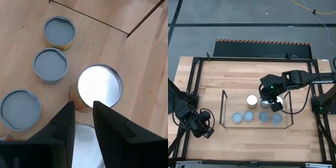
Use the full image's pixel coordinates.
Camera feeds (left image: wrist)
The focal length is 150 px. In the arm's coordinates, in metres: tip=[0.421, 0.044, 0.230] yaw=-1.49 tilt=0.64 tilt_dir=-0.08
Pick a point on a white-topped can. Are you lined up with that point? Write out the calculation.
White-topped can: pixel (85, 139)
Going straight down, the gripper lands at: (64, 119)
Gap right in the picture ~ 0.018 m
Gap up in the picture ~ -0.030 m
Picture right, in the arm's axes = (cos(yaw), sin(yaw)) = (cos(-1.49), sin(-1.49)) = (0.081, -0.997)
Picture up, in the arm's axes = (-sin(yaw), cos(yaw)) = (0.997, 0.081)
Move = gap right * picture right + gap up * picture up = 0.018 * (0.081, -0.997) + (-0.030) * (0.997, 0.081) = (-0.028, -0.020) m
Goal = tip + move = (0.421, 0.044) + (-0.028, -0.020) = (0.393, 0.024) m
Distance to move = sqrt((-0.028)**2 + (-0.020)**2) = 0.034 m
Lined up (within 0.02 m)? 0.034 >= 0.02, so no
